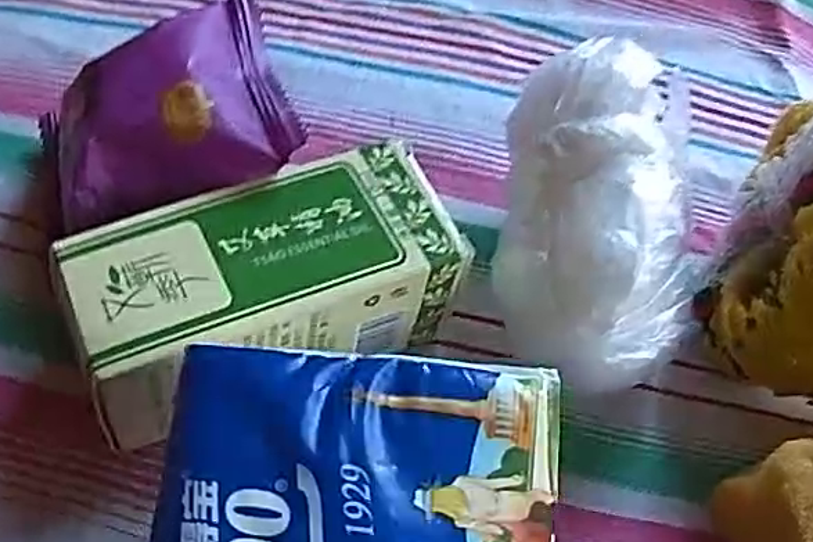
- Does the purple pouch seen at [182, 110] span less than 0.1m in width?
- yep
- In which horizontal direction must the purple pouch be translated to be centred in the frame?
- right
